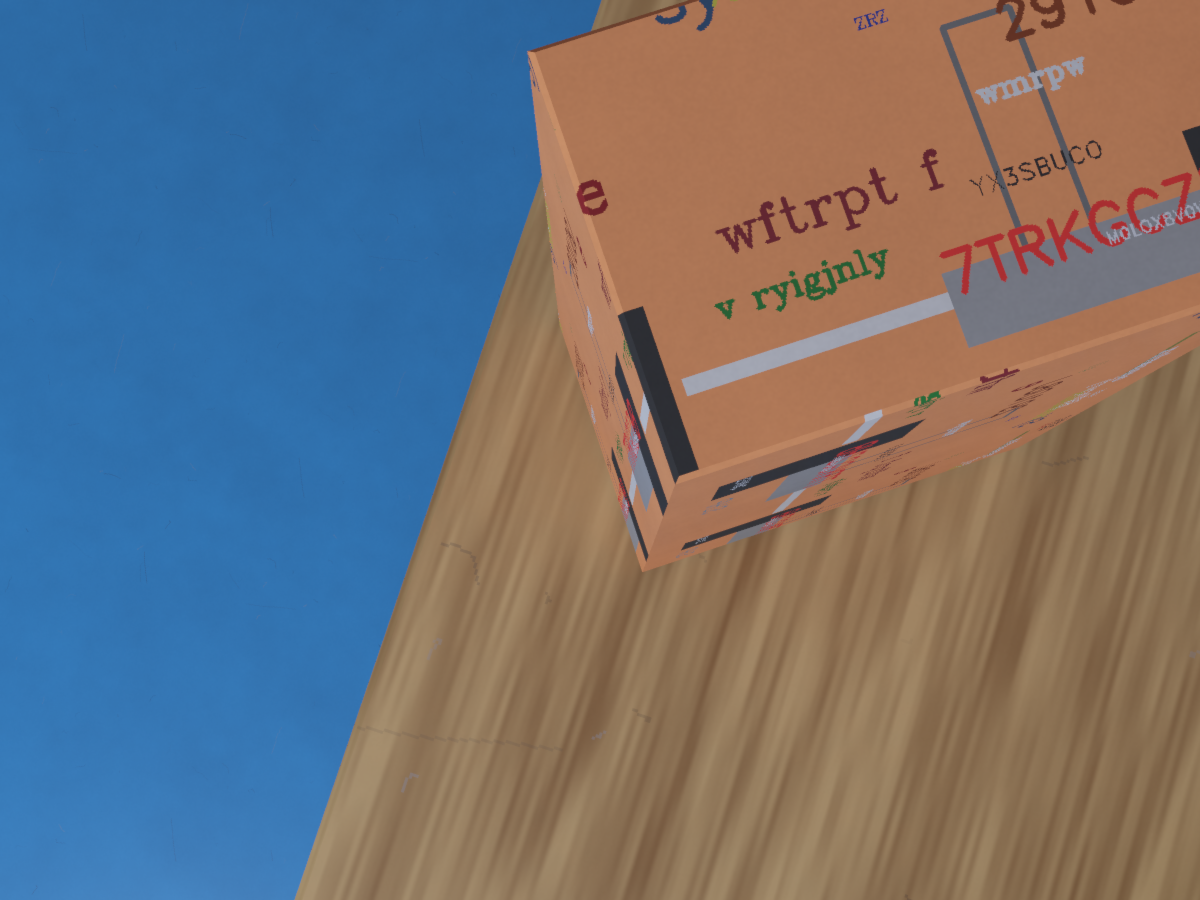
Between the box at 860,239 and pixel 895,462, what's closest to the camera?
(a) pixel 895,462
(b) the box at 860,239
(b) the box at 860,239
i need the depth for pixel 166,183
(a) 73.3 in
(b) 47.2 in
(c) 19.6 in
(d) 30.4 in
(b) 47.2 in
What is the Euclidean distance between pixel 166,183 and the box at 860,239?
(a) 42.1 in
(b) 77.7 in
(a) 42.1 in
